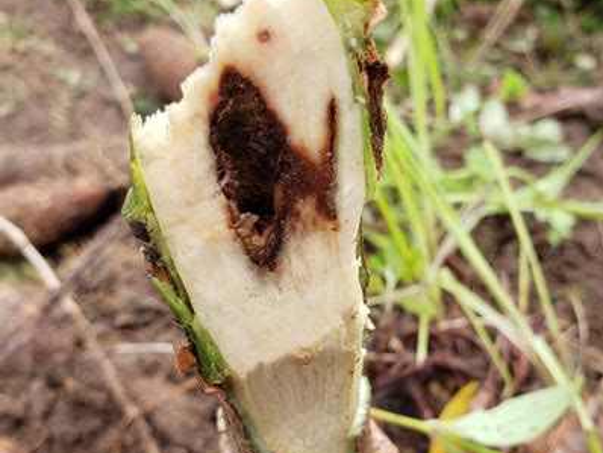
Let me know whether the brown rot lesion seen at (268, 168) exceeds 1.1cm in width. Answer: Yes
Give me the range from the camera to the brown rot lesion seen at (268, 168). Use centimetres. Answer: 21.6cm, roughly.
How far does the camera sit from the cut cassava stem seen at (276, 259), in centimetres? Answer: It's roughly 22.3cm from the lens.
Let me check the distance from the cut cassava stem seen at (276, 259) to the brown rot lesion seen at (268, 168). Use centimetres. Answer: Close to 1.7cm.
